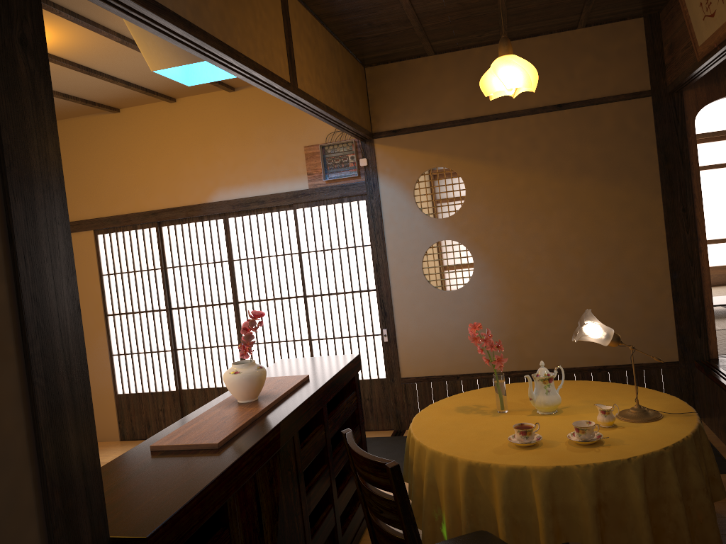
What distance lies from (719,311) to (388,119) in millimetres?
4190

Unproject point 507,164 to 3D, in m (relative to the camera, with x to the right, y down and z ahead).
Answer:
(1.14, -0.70, 4.96)

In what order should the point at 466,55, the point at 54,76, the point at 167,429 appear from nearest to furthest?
1. the point at 167,429
2. the point at 54,76
3. the point at 466,55

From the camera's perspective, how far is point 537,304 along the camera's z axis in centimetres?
496

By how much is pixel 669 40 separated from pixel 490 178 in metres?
1.57

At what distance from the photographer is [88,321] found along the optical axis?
19.5ft

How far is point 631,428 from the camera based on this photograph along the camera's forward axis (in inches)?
106

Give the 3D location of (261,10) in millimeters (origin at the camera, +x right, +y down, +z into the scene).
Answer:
(-487, -1163, 3006)

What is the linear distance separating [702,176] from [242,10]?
11935 millimetres

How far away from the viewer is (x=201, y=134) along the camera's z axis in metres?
5.56

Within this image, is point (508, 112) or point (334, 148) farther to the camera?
point (334, 148)

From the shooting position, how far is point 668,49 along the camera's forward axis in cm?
452

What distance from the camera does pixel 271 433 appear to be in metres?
2.33

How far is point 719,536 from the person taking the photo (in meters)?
2.49

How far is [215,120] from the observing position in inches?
217

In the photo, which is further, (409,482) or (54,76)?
(54,76)

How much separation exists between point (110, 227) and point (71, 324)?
4622 mm

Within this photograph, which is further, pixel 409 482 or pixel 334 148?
pixel 334 148

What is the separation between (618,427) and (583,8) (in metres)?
2.94

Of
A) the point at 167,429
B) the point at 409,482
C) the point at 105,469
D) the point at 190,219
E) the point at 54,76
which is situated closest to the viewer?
the point at 105,469

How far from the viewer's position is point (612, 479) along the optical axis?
237 centimetres

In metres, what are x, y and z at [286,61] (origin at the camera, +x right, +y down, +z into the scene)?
(-0.40, -1.01, 3.29)

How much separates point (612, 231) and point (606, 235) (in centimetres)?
5
